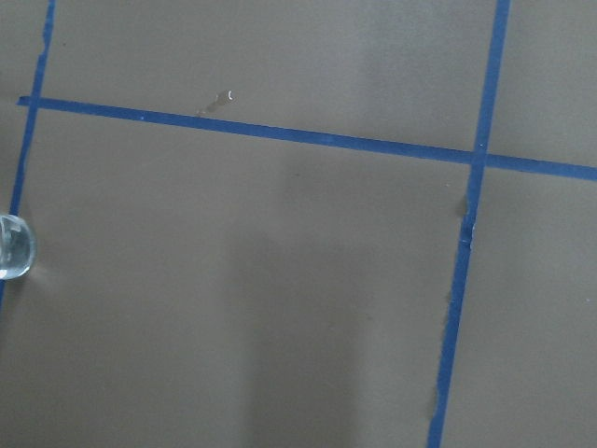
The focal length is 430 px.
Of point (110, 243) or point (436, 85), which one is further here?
point (110, 243)

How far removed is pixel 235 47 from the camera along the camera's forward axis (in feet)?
1.235

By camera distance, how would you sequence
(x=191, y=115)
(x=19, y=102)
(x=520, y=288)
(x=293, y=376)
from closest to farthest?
(x=520, y=288) < (x=293, y=376) < (x=191, y=115) < (x=19, y=102)

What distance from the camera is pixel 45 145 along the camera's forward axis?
402 millimetres

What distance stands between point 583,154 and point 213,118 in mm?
299

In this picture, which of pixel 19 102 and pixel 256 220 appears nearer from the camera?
pixel 256 220

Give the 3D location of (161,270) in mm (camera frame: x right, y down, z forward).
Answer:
(-121, 42, 378)

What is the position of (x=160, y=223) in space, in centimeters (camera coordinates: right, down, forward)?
(-12.2, 0.1, 38.0)

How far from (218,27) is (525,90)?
0.261 metres

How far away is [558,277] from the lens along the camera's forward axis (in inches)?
12.87

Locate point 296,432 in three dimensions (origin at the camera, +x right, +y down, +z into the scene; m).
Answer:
(-0.003, 0.172, 0.353)

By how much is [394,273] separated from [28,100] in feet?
1.225

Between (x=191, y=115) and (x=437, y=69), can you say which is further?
(x=191, y=115)

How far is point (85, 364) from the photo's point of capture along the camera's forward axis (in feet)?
1.265

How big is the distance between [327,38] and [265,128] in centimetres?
9.2

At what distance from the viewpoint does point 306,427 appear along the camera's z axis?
13.85 inches

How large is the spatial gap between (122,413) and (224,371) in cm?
10.1

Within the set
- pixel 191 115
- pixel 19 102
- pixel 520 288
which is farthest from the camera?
pixel 19 102

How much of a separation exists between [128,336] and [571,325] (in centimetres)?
36.1

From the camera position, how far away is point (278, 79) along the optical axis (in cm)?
36.9

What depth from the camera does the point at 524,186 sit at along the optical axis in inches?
13.13

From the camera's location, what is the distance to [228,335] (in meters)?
0.366

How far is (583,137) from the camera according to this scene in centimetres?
32.8
